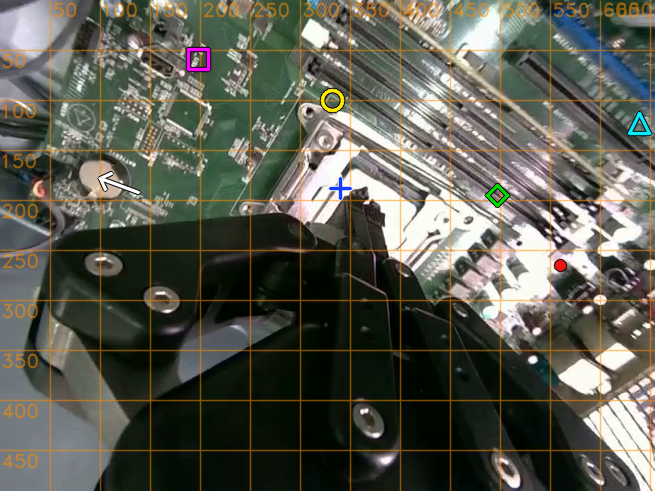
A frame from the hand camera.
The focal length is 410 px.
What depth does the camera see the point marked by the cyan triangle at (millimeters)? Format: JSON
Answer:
{"value_mm": 178}
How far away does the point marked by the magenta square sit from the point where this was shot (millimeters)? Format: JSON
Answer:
{"value_mm": 168}
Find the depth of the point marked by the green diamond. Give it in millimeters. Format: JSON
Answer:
{"value_mm": 193}
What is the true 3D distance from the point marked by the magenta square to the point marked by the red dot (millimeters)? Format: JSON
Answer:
{"value_mm": 205}
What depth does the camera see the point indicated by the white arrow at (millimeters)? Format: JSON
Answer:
{"value_mm": 188}
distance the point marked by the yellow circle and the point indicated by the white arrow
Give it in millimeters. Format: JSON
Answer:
{"value_mm": 113}
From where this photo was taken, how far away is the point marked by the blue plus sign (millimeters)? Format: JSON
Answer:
{"value_mm": 187}
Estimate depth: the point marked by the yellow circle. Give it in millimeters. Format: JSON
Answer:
{"value_mm": 175}
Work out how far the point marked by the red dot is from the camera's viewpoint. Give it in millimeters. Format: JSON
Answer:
{"value_mm": 215}
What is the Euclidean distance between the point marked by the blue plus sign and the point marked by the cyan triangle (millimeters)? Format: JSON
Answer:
{"value_mm": 136}
